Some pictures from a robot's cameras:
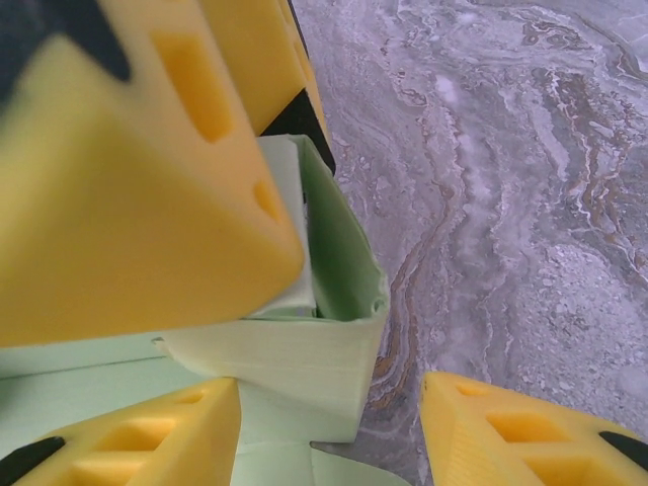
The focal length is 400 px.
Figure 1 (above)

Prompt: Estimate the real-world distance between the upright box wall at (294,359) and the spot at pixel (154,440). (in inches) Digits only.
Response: 1.2

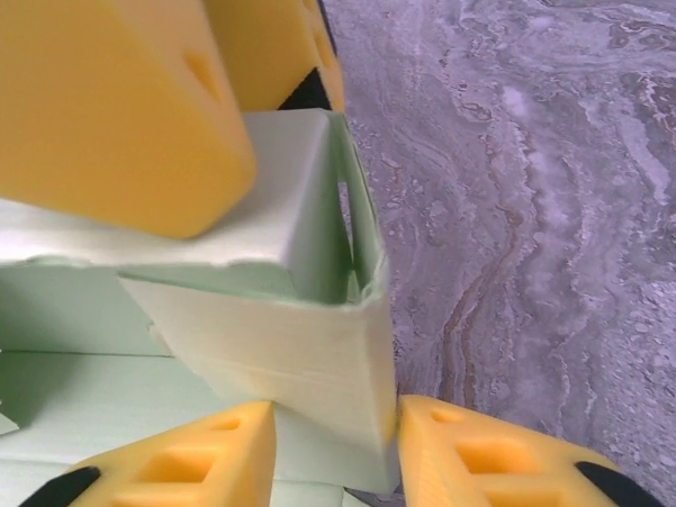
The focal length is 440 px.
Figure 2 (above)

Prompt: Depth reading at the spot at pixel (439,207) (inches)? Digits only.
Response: 8.2

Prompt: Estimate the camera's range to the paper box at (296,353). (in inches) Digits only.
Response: 2.8

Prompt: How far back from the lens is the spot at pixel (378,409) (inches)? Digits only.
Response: 3.4

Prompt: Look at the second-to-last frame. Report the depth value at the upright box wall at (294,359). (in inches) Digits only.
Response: 3.1

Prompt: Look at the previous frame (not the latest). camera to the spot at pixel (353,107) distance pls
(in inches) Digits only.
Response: 10.1

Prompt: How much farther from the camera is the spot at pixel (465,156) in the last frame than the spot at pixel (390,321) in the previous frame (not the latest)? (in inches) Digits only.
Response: 2.6

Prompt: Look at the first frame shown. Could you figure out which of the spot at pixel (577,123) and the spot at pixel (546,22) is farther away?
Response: spot at pixel (546,22)

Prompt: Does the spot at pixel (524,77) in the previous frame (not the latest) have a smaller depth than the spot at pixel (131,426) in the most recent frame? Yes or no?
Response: No

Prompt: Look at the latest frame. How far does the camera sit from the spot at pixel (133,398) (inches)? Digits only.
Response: 5.6

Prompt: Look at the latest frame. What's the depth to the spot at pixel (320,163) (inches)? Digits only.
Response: 2.8

